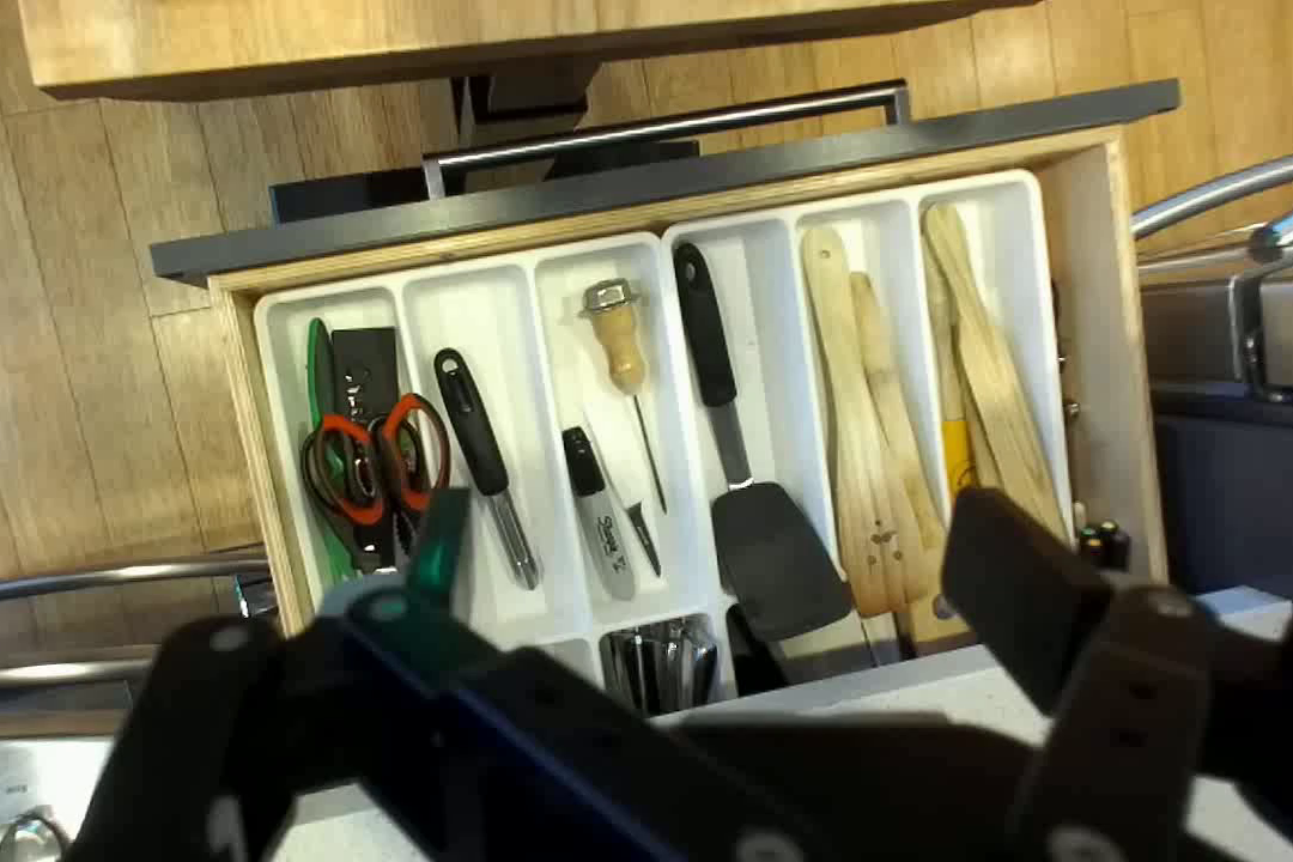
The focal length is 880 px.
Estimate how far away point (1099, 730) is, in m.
0.087
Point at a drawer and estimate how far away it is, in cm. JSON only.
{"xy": [463, 237], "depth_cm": 59.3}
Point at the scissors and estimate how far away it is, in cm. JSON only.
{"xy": [372, 495], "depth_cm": 60.8}
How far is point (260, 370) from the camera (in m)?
0.593
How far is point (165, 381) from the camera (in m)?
1.350
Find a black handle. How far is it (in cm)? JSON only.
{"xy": [453, 372], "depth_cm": 63.6}
